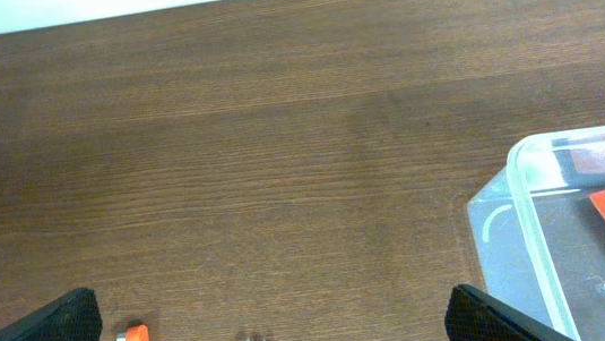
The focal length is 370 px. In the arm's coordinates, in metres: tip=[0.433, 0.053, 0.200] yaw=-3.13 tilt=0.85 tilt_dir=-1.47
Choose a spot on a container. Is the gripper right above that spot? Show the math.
Container: at (567, 162)
Spot straight below the gripper: (302, 321)
Offset right in the image ≈ 0.185 m
Offset up in the image ≈ 0.099 m
Image right, in the arm's axes = (cos(yaw), sin(yaw)) = (cos(-3.13), sin(-3.13)) = (-1.000, -0.012)
Image up, in the arm's axes = (-sin(yaw), cos(yaw)) = (0.012, -1.000)
Move = offset right × image right + offset up × image up = 0.185 × (-1.000, -0.012) + 0.099 × (0.012, -1.000) = (-0.184, -0.101) m
Target = tip + move = (0.433, 0.053) + (-0.184, -0.101) = (0.249, -0.048) m
Length of the move = √((-0.184)² + (-0.101)²) = 0.210 m
Lined up (within 0.02 m)? 0.210 ≥ 0.02, so no
